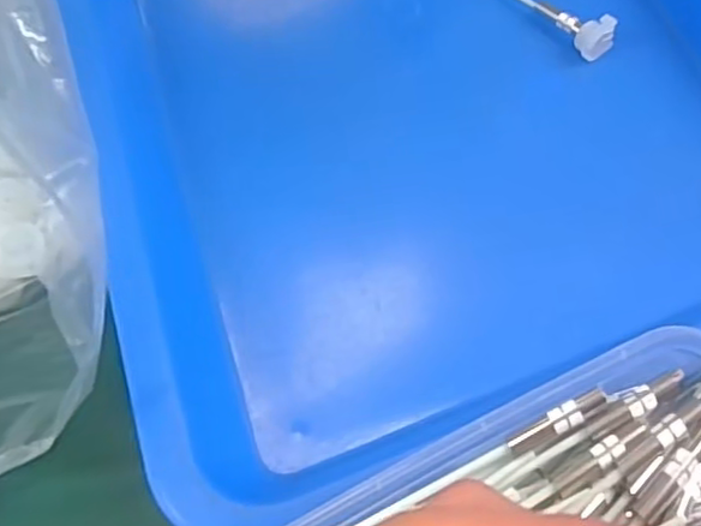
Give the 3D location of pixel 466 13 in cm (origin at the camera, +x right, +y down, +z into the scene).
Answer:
(5.2, -11.2, 31.5)

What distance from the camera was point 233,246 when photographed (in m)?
0.286

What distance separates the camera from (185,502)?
22.2cm

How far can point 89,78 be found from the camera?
0.937ft

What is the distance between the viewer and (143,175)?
281 mm

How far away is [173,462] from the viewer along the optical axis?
0.228 m

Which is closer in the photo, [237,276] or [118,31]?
[237,276]

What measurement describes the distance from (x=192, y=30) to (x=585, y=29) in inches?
6.65

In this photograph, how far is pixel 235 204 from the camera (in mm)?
294

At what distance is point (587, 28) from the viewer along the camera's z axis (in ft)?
0.933

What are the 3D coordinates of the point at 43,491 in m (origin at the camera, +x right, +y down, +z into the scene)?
(-0.102, 0.078, 0.285)

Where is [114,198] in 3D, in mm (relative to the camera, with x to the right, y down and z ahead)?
(-76, -22, 263)

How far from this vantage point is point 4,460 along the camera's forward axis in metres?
0.236

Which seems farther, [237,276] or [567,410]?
[237,276]

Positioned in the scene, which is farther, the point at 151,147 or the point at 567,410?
the point at 151,147

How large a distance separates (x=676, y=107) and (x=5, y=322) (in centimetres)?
26.3

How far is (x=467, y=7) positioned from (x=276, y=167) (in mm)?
112

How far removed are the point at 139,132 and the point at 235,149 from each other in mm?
35

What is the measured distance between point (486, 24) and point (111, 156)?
0.529ft

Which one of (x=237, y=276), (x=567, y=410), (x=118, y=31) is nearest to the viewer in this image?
(x=567, y=410)

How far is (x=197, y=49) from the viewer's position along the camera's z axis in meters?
0.322

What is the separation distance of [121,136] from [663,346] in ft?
0.667

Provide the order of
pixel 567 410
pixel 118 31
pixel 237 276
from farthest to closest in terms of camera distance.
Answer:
pixel 118 31
pixel 237 276
pixel 567 410
